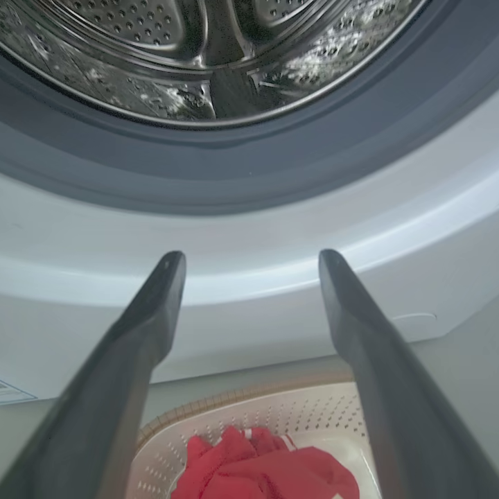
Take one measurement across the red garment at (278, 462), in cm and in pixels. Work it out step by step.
Actual span ≈ 15.2 cm
Opposite edges: (187, 462), (338, 462)
Span in pixels = 338 - 187 = 151 px
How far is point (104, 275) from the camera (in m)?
0.253
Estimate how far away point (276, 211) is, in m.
0.234
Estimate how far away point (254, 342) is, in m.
0.361
